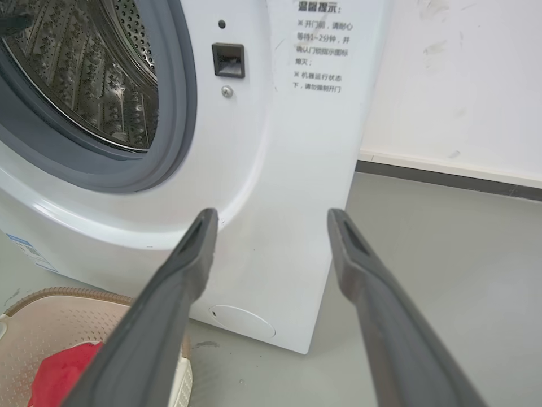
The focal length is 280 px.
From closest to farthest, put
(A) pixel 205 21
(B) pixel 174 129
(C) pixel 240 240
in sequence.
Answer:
(A) pixel 205 21 → (B) pixel 174 129 → (C) pixel 240 240

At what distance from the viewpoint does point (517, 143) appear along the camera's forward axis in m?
0.705

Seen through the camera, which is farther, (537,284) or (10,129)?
(537,284)

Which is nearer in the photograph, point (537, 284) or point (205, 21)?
point (205, 21)

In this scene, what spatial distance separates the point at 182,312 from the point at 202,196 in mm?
239

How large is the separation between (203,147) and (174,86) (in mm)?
58

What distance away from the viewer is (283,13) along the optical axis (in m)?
0.151

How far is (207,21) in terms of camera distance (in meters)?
0.183

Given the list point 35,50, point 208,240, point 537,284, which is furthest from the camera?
point 537,284

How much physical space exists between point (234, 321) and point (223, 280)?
0.134 m

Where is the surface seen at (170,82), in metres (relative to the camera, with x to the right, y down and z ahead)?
(-0.080, -0.097, 0.218)

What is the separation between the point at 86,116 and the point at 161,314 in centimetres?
49.7

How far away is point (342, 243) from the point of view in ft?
0.298

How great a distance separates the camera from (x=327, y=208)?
0.780ft

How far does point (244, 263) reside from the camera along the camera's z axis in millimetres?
333

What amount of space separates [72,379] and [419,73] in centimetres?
92.2

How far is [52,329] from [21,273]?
0.285 metres

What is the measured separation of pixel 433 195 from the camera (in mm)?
814

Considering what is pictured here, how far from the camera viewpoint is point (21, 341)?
1.368 feet

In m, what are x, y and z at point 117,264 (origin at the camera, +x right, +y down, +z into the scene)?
(-0.250, 0.099, 0.445)

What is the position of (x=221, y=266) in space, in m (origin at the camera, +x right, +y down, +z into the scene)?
(-0.063, 0.080, 0.353)

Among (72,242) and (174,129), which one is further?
(72,242)

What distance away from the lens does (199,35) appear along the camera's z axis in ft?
0.626
